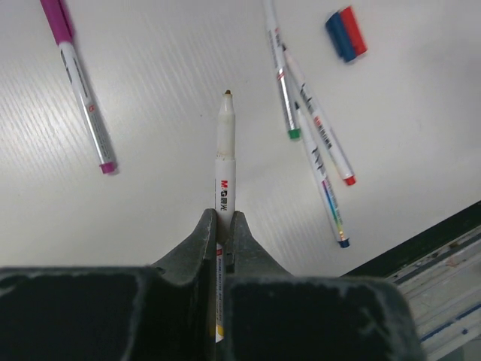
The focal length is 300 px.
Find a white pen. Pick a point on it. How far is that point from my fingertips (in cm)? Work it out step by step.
Where the fingertips would meet: pixel (242, 219), depth ≈ 14.9 cm
White pen: pixel (326, 131), depth ≈ 25.2 cm
Ahead = object depth − fingertip depth = 25.2 − 14.9 = 10.3 cm
Right of the fingertips ≈ 7.3 cm
Down from the fingertips ≈ -6.2 cm
Straight-line distance = √(ahead² + right² + down²) = √(10.3² + 7.3² + (-6.2)²) = 14.1 cm
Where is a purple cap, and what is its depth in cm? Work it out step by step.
Position in the image: (64, 22)
Edge pixels: (48, 24), (68, 16)
Span in the image = √((68 − 48)² + (24 − 16)²) = 22 px
True span ≈ 1.6 cm
Distance from the camera = focal length × true span / span in the image = 300 × 1.6 / 22 = 21.8 cm
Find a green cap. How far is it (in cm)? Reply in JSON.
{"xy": [294, 134], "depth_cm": 25.1}
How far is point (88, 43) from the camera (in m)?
0.224
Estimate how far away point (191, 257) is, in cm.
8.7
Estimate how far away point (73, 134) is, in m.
0.226
